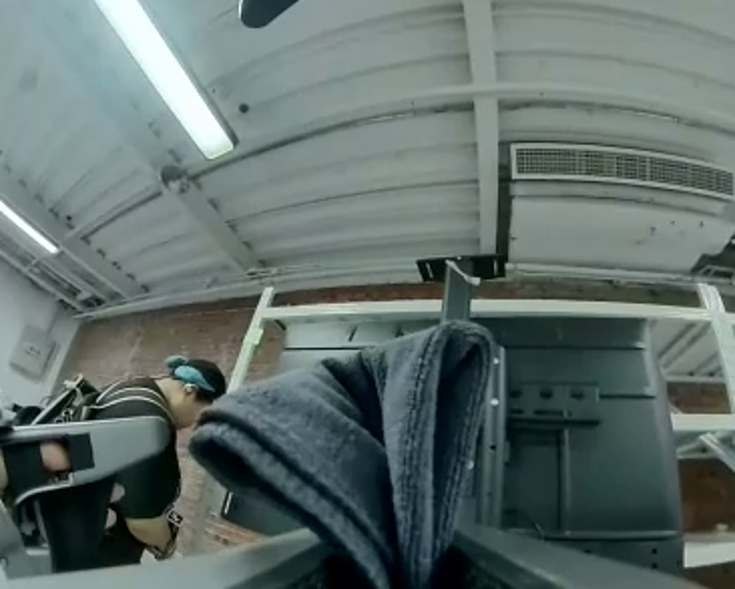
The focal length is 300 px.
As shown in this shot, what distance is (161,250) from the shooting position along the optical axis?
303.7 cm

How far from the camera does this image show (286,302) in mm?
2566

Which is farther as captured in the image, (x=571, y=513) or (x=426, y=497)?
(x=571, y=513)

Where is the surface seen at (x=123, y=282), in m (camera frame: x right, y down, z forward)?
(-3.212, -0.319, 3.580)

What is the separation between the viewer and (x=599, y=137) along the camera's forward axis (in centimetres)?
135.9

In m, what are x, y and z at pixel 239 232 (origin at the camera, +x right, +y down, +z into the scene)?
(-1.122, -0.579, 2.694)

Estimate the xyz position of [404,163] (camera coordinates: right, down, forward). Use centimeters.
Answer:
(21.6, -81.2, 188.5)

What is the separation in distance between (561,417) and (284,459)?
619mm

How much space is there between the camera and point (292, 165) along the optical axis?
6.785 feet

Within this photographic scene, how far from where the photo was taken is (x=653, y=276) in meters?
1.484

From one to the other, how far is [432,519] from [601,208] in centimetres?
185.2

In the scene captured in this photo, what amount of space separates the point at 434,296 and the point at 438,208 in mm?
603

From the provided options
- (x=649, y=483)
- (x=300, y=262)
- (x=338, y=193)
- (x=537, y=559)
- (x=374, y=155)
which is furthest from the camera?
(x=300, y=262)

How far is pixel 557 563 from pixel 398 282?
7.353ft

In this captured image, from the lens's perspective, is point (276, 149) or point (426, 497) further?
point (276, 149)

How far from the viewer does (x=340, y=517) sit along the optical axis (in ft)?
0.209

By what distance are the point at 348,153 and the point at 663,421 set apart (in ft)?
6.583

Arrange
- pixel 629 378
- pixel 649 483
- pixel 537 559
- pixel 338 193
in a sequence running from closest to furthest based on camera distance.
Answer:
1. pixel 537 559
2. pixel 649 483
3. pixel 629 378
4. pixel 338 193

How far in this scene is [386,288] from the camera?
2288 millimetres

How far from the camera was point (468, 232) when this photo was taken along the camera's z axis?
2.153m

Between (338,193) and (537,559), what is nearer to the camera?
(537,559)

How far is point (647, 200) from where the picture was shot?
1239 millimetres

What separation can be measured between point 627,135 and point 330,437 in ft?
6.706
